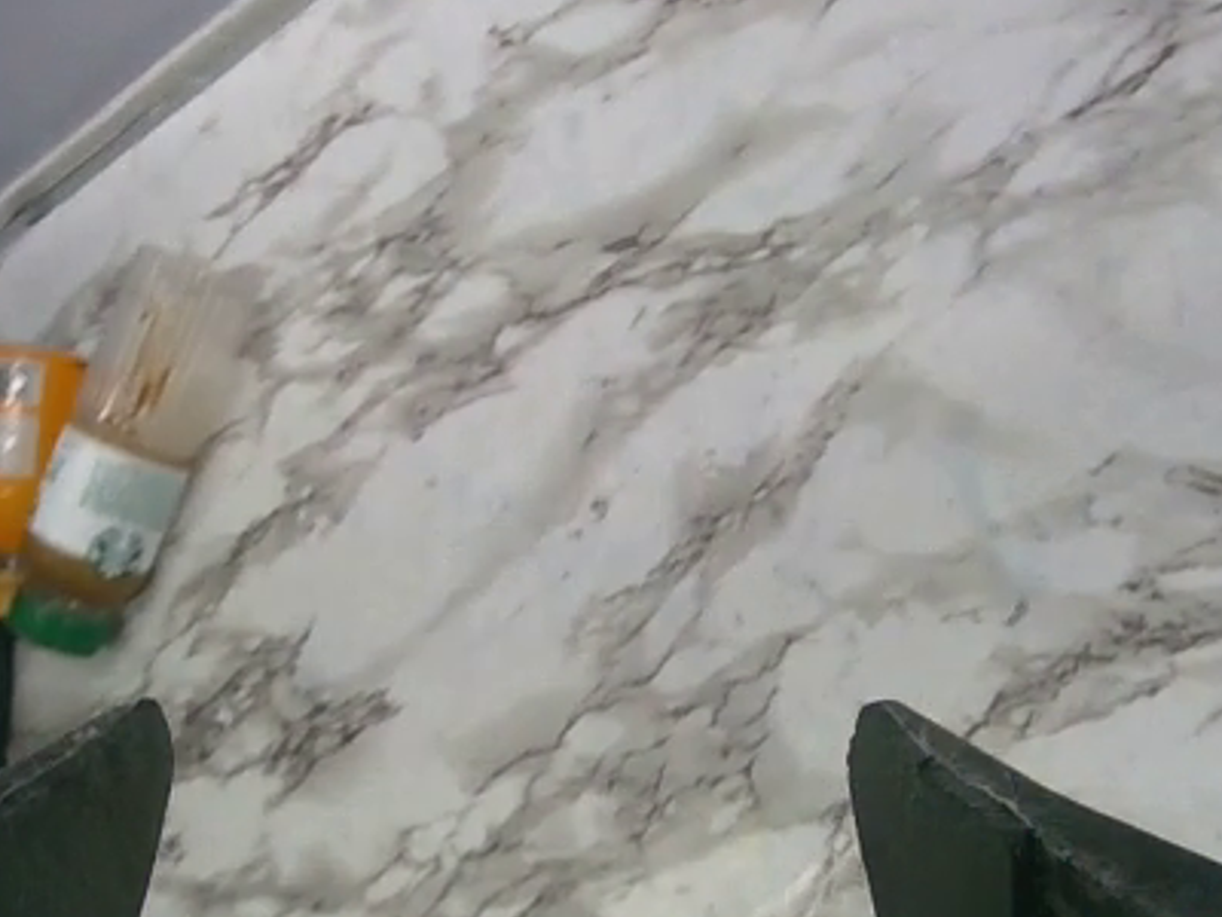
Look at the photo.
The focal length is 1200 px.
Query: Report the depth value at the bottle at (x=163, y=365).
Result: 48 cm.
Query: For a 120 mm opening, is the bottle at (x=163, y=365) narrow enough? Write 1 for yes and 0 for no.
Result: 1
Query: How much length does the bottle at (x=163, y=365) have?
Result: 17 cm.
